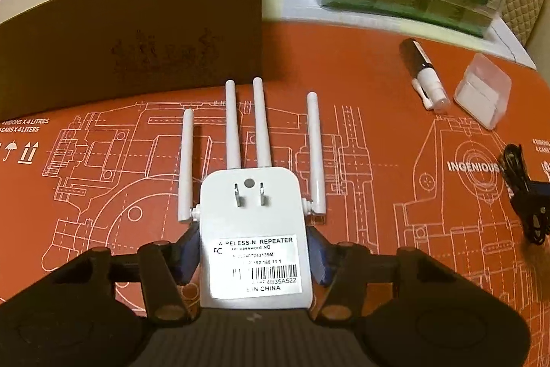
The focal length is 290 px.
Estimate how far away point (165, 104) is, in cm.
24.0
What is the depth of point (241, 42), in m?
0.207
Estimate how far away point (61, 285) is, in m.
0.060
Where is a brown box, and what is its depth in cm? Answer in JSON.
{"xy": [144, 6], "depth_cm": 16.5}
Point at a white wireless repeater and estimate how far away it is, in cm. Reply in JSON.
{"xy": [250, 214], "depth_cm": 14.6}
